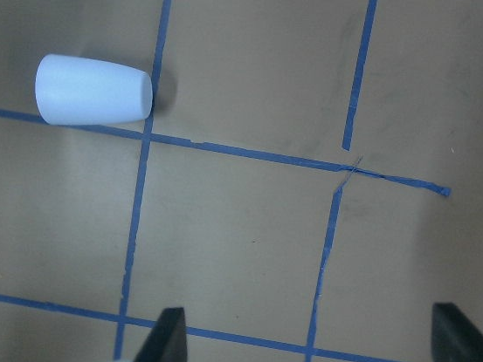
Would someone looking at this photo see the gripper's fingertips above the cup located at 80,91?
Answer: no
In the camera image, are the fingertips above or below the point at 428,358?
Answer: above
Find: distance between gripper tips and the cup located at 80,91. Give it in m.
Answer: around 0.377 m
